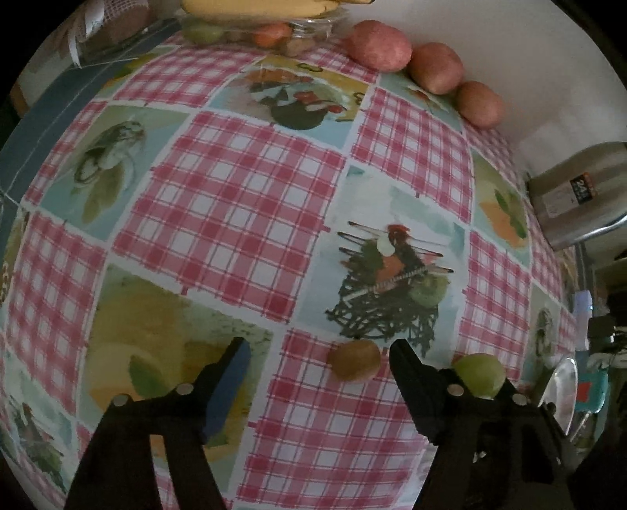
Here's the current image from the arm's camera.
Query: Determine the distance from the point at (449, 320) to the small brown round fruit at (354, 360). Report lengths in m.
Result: About 0.087 metres
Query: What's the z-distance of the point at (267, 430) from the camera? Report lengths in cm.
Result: About 11.2 centimetres
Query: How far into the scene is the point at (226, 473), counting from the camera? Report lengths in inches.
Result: About 3.9 inches
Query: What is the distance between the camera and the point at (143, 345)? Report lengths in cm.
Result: About 10.4 centimetres
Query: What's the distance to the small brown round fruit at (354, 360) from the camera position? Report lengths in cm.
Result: About 11.3 centimetres
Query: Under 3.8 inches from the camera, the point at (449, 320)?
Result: No
